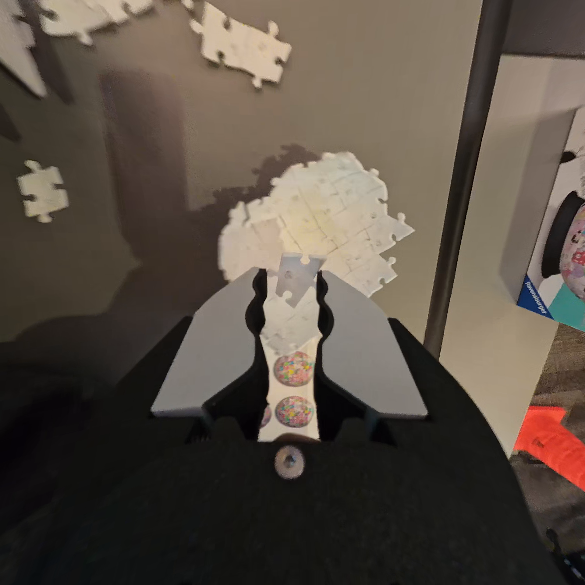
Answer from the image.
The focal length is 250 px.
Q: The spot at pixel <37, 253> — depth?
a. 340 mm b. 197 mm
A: b. 197 mm
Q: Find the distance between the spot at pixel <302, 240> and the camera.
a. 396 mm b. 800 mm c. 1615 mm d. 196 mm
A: d. 196 mm
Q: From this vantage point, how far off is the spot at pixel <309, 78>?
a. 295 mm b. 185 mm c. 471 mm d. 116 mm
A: b. 185 mm
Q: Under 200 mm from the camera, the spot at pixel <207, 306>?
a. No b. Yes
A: b. Yes
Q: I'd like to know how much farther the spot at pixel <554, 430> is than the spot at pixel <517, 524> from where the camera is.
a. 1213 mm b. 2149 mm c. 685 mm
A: a. 1213 mm
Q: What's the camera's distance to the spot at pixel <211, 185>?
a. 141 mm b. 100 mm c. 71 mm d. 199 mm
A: d. 199 mm
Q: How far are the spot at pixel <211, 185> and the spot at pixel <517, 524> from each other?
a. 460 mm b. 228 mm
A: b. 228 mm
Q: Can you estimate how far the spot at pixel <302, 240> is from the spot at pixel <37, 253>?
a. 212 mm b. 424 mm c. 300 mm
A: a. 212 mm
